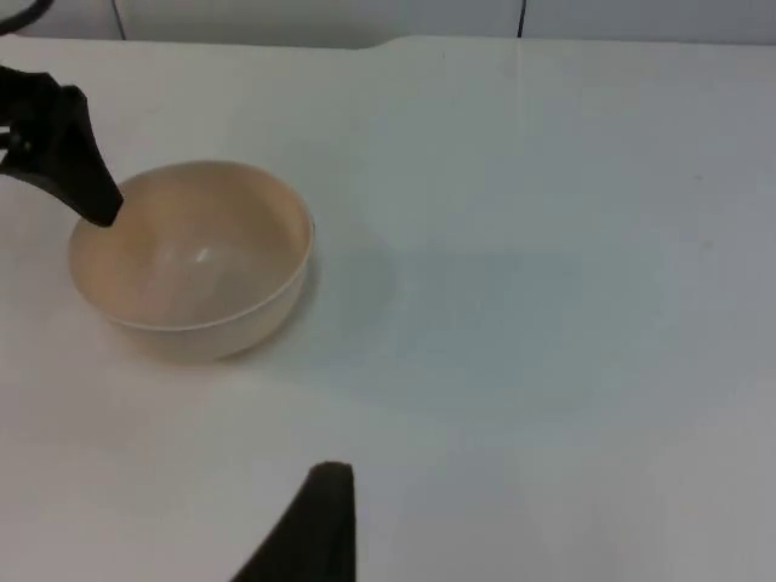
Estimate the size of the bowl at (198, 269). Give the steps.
Physical span ≈ 13.9 cm
Edges: (120, 187), (282, 323)
Span in pixels = √((282 − 120)² + (323 − 187)²) = 212 px
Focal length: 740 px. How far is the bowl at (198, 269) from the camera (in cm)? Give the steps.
Distance from the camera = focal length × physical span ÷ span in pixels = 740 × 13.9 ÷ 212 = 48.5 cm
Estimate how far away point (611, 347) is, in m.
0.479
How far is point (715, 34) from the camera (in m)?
0.718
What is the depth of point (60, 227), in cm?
55.7
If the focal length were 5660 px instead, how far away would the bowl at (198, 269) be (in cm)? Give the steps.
Distance from the camera = focal length × physical span ÷ span in pixels = 5660 × 13.9 ÷ 212 = 371.1 cm
